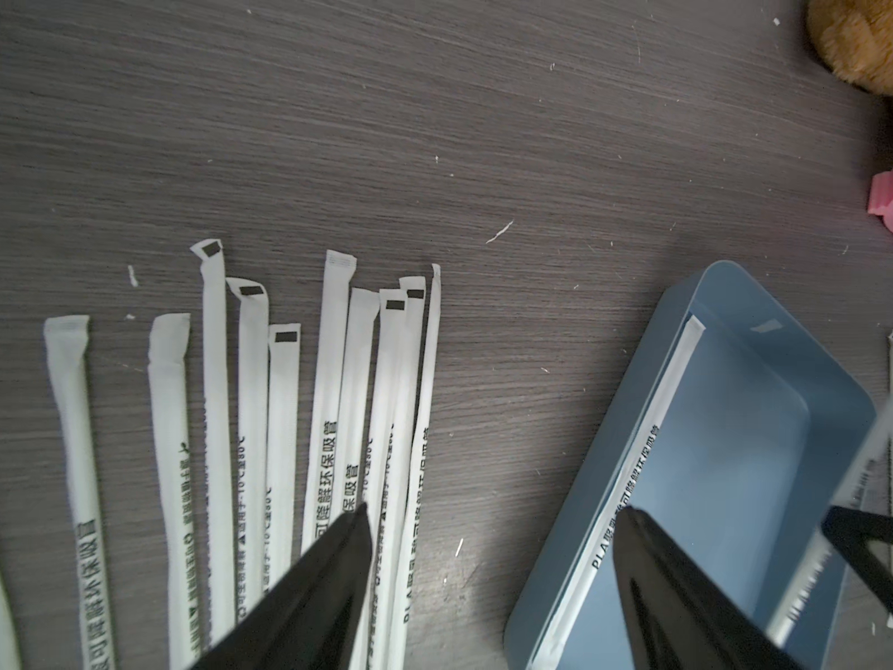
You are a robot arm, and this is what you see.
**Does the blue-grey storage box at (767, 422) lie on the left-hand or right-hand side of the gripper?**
Right.

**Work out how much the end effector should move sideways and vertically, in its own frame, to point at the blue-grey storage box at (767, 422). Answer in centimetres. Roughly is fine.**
Right 21 cm; down 10 cm.

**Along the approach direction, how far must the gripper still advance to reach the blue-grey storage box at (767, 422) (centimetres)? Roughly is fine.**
About 16 cm.

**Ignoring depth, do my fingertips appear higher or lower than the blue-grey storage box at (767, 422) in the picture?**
Lower.

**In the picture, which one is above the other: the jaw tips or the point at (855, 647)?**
The jaw tips.

